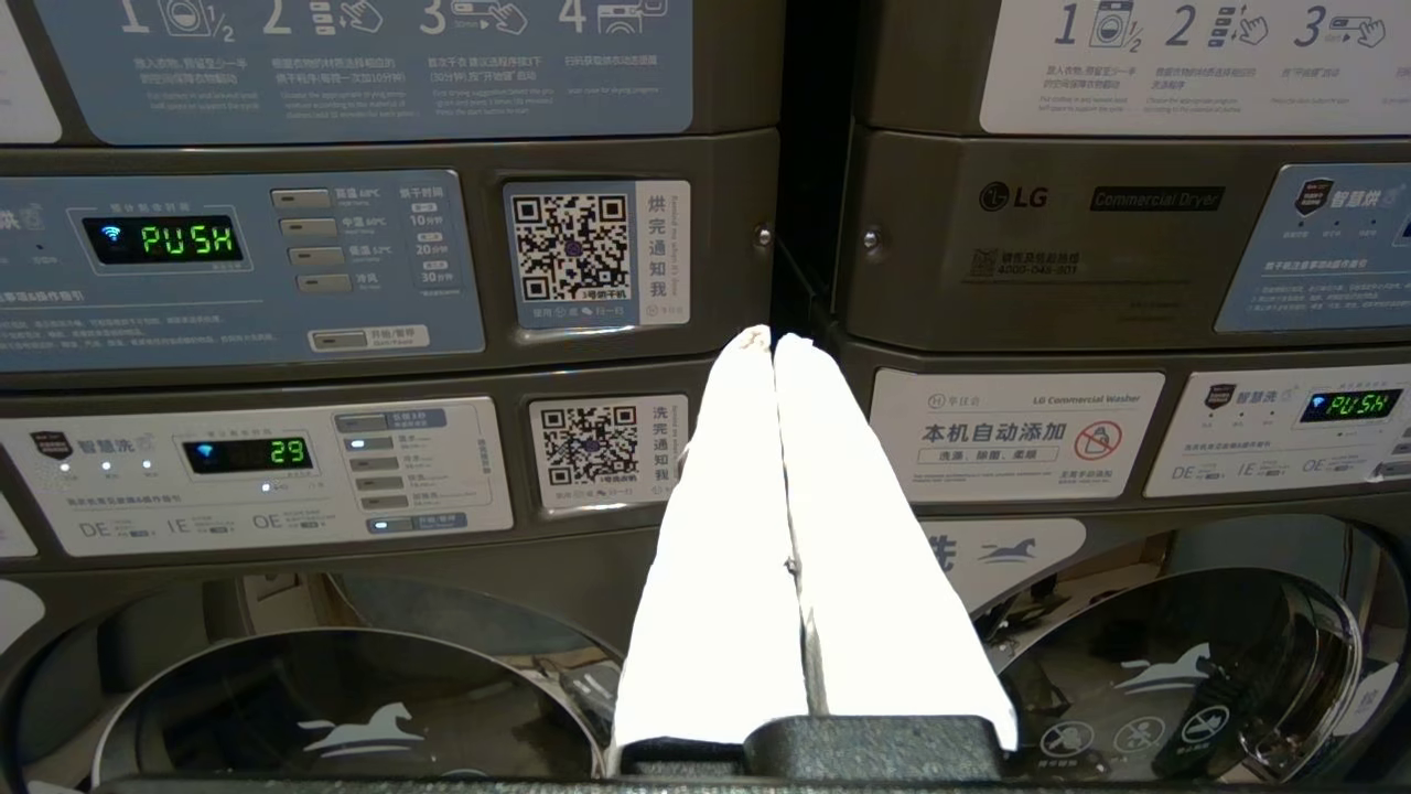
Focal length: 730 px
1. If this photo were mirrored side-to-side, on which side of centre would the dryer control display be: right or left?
right
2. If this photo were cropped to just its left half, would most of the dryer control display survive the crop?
yes
